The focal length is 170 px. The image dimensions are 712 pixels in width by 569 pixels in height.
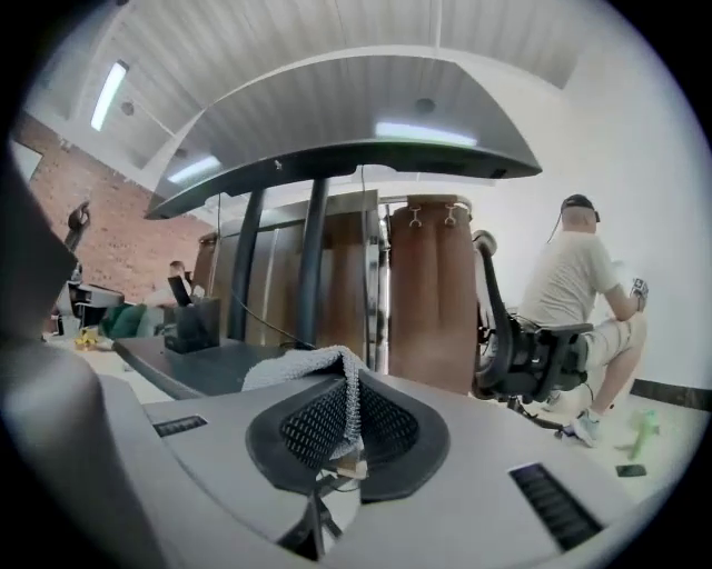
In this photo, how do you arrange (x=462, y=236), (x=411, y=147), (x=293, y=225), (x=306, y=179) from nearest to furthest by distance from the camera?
(x=411, y=147) → (x=306, y=179) → (x=462, y=236) → (x=293, y=225)

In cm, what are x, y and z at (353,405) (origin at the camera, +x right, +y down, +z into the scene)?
(-0.3, 7.8, 9.2)

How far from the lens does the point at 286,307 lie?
543 mm

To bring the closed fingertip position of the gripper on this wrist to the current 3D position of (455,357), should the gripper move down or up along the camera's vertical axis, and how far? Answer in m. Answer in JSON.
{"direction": "down", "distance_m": 0.164}

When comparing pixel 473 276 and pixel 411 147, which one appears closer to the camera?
pixel 411 147

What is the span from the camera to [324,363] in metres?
0.094

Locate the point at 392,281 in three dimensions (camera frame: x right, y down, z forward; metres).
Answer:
(0.103, -0.003, 0.488)

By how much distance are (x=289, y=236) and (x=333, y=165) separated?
1.046 feet

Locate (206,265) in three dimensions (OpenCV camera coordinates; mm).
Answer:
(-832, -97, 735)

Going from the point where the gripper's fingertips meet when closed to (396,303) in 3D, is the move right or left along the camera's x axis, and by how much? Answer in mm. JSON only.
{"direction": "right", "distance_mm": 121}

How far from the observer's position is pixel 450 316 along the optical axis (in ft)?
1.431

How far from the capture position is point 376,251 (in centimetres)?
48.2

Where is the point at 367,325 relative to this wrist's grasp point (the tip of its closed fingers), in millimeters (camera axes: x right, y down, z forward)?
(36, 67, 355)

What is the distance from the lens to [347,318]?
18.89 inches

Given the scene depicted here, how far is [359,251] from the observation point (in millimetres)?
499

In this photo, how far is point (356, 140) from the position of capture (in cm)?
30.3

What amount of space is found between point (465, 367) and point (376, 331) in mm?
290

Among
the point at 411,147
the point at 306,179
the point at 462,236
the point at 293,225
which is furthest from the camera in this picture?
the point at 293,225

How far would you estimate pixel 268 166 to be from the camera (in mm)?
337

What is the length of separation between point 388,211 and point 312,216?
0.829 feet

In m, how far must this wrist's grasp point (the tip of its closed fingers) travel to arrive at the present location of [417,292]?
0.403

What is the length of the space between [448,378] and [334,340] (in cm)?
36.2

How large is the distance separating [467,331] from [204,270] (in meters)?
1.225

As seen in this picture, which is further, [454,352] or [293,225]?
[293,225]

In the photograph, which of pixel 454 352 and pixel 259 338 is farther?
pixel 259 338

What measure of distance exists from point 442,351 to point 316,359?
458mm

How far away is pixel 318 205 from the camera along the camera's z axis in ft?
1.355
